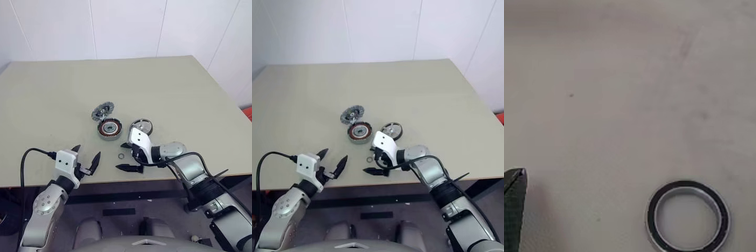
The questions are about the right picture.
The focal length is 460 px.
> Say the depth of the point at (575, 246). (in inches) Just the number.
4.1
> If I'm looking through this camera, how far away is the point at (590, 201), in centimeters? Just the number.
11.1
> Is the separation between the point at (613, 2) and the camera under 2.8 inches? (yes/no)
No.
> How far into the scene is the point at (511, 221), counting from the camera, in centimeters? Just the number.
8.9
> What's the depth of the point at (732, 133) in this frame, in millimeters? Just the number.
121
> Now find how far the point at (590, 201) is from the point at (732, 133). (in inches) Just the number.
1.6
